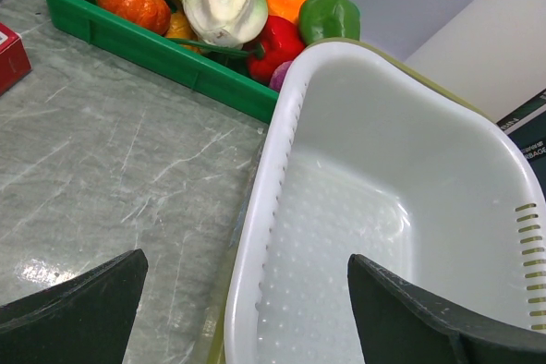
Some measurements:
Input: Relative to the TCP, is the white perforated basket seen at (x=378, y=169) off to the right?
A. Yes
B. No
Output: A.
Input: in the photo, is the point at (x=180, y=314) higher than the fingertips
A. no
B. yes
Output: A.
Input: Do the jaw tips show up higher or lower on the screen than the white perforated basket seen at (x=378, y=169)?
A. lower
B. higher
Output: A.
